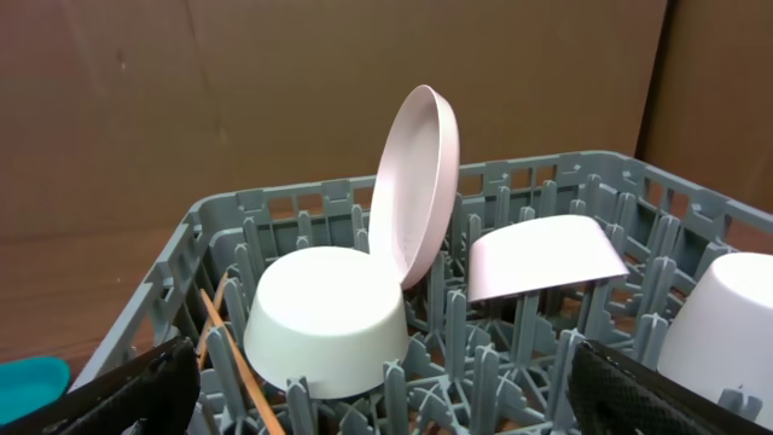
Compared with the jaws, the grey dish rack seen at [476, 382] is off to the right.
The side-to-side move that centers the gripper on the white cup seen at [718, 344] is 18.7 cm right.
In the pointing direction, the distance still to close between the jaws and the grey dish rack is 9.6 cm.
Ignoring sideways offset, the white cup seen at [718, 344] is ahead of the fingertips along the tool axis by 9.7 cm.
